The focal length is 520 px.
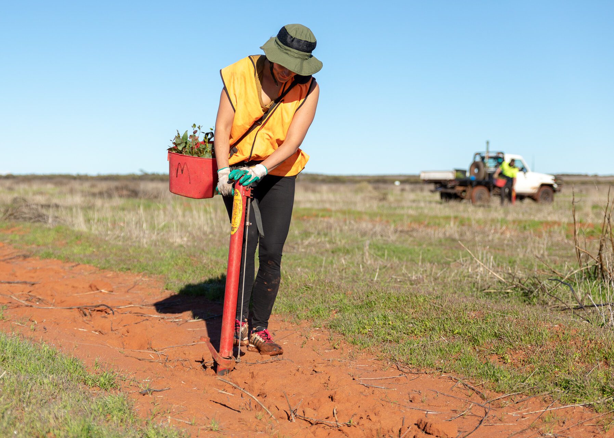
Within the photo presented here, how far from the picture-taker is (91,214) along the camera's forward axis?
47.8 ft

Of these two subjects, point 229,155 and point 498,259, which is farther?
point 498,259

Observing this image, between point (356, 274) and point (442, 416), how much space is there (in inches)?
146

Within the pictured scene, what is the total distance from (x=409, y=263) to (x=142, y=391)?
17.9 feet

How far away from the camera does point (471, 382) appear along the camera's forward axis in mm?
3545

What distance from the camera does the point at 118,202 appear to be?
20.2 meters

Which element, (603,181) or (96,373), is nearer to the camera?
(96,373)

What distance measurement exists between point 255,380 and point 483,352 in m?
1.74

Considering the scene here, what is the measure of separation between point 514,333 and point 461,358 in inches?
19.4

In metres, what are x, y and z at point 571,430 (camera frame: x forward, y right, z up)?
(2.90, 1.46, -1.17)

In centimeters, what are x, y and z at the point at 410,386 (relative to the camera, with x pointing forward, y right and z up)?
(351, 69, -112)

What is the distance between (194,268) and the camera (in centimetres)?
736

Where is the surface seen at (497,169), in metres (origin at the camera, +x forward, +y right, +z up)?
(23.06, 8.37, 2.19)

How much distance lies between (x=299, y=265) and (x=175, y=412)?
16.0 feet

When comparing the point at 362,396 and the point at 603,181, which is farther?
the point at 603,181

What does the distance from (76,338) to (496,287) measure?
171 inches

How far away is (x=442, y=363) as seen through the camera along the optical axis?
3.80 meters

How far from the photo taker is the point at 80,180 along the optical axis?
4919cm

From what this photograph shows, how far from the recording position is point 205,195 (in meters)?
3.78

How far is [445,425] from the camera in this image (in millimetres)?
2883

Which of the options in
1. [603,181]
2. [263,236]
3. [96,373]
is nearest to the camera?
[96,373]

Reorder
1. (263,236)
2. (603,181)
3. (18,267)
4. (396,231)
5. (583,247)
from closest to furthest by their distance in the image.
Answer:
(263,236), (18,267), (583,247), (396,231), (603,181)

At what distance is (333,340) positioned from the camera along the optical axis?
176 inches
